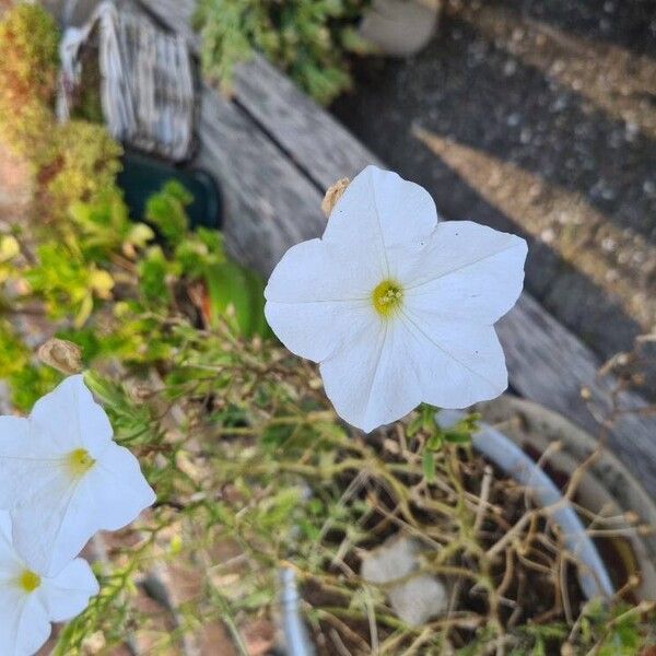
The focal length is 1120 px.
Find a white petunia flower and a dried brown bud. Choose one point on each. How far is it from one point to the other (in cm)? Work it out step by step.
White petunia flower: pixel (398, 302), depth ~ 31.5 cm
Dried brown bud: pixel (61, 355), depth ~ 32.4 cm
Difference across the image ~ 9.8 cm
Depth difference = 32.4 - 31.5 = 0.9 cm
Straight-line distance = sqrt(difference across the image**2 + depth difference**2) = sqrt(9.8**2 + 0.9**2) = 9.8 cm
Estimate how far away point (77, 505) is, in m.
0.315
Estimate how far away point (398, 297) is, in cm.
31.5
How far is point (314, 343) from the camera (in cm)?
30.5
